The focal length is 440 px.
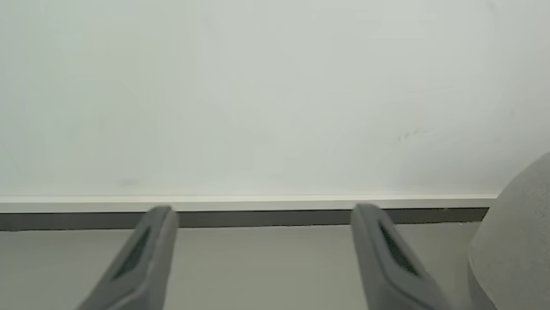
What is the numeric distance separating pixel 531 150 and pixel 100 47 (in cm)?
80.7

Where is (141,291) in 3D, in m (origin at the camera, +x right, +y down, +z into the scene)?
(-0.025, 0.026, 0.080)

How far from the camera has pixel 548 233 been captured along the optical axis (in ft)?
1.755

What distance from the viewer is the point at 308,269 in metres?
0.765

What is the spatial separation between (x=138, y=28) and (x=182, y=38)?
0.063 meters

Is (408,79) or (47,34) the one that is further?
(408,79)

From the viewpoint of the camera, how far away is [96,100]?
649 mm

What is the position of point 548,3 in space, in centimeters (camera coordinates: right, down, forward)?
(43.1, -23.8, 71.1)

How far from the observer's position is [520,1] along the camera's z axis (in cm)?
69.9

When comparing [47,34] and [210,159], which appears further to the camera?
[210,159]

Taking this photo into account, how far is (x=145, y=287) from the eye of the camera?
8.2 centimetres

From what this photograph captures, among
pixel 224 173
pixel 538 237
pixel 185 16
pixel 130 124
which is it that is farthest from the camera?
pixel 224 173

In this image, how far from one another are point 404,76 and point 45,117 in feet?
1.871

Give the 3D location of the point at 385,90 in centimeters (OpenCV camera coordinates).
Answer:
(18.3, -10.5, 74.0)

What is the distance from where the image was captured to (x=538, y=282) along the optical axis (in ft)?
1.765

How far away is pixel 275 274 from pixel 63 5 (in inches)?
20.49

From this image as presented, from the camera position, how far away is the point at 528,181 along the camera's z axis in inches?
23.06

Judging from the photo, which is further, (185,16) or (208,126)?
(208,126)

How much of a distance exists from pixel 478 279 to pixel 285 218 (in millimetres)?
348

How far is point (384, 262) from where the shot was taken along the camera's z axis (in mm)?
85

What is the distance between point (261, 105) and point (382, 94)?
204 mm

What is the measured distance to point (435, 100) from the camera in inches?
30.34

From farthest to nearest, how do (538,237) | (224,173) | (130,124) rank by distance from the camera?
(224,173)
(130,124)
(538,237)
